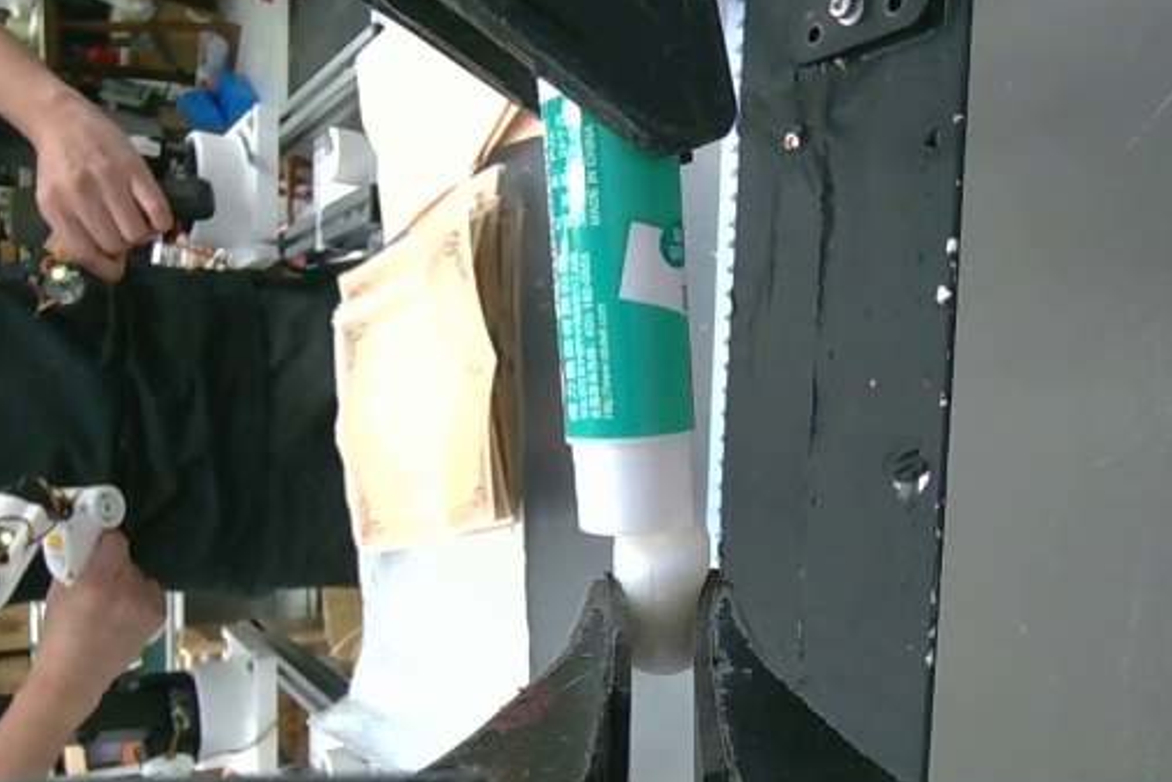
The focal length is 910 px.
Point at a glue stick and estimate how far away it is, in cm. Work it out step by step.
Pixel: (611, 193)
Opposite edges: (608, 130), (651, 669)
Size in the image = √((651 - 608)² + (669 - 130)²) = 541 px
Physical size ≈ 7.8 cm
Distance = focal length × physical size / size in the image = 910 × 7.8 / 541 = 13.1 cm
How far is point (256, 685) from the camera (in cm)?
92.7
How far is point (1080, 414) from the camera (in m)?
0.287
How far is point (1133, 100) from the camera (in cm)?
27.1
